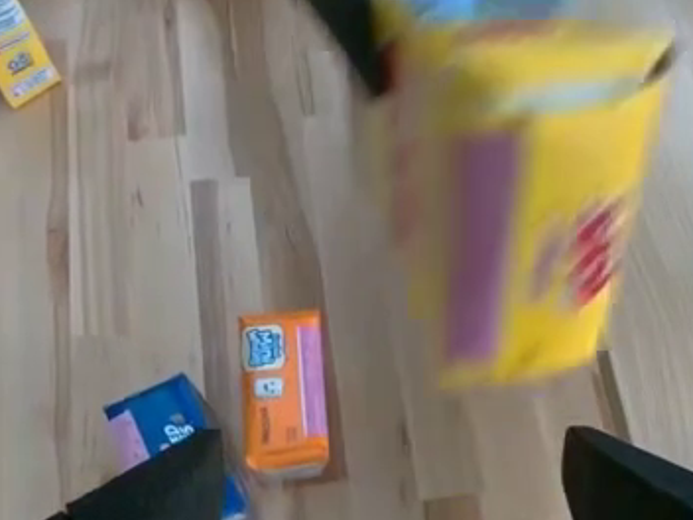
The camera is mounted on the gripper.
Would turning the camera right reduce the error in centring the blue box at column 160, row 414?
Answer: no
Pushing the blue box at column 160, row 414 rightward: does that bring it nearer the image centre?
Answer: yes
